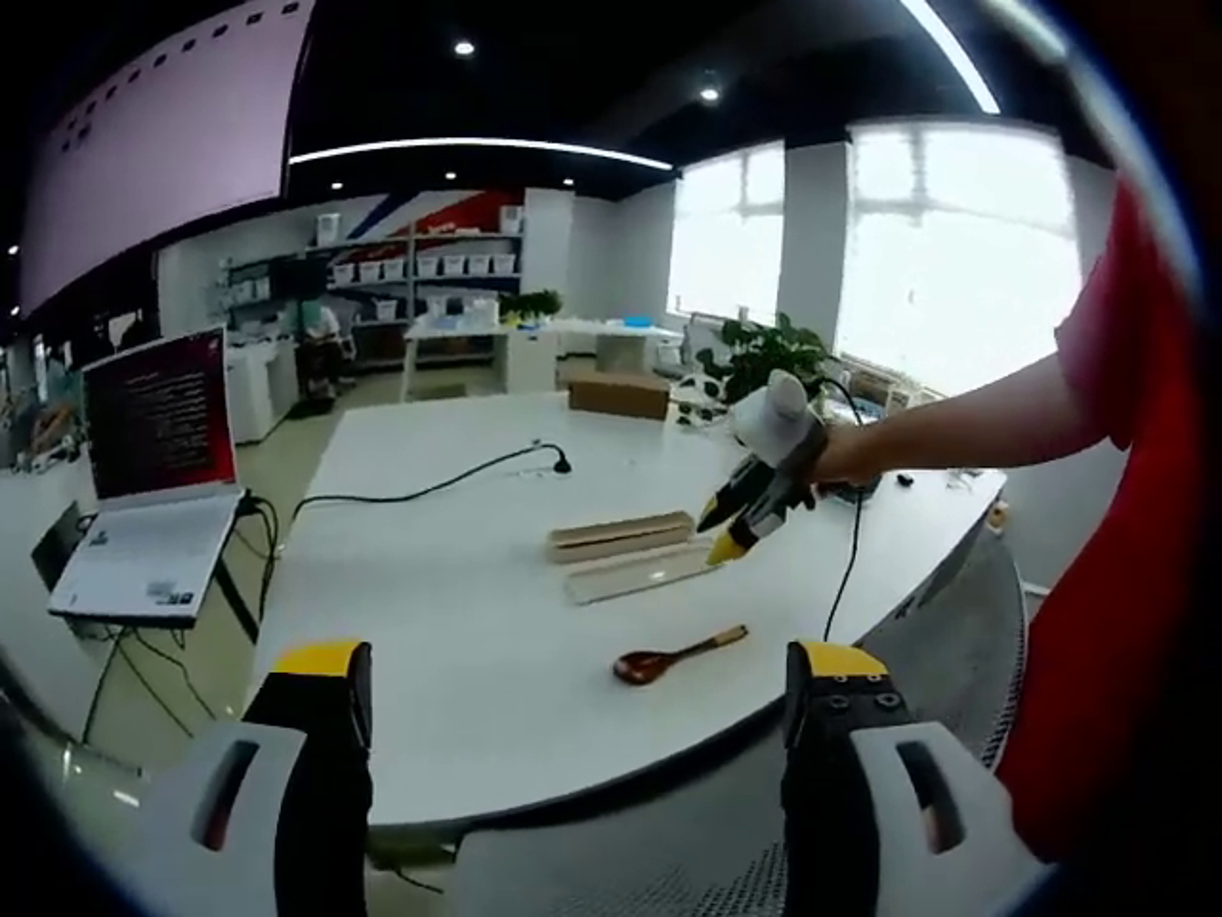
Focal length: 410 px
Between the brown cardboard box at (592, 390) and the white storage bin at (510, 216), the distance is 556.9 cm.
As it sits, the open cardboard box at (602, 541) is 2.4 cm tall.
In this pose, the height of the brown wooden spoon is 1.7 cm.
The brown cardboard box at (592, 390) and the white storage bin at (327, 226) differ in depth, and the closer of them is the brown cardboard box.
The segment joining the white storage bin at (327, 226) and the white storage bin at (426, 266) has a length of 200.5 cm.
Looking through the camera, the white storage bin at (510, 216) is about 528.9 cm away.
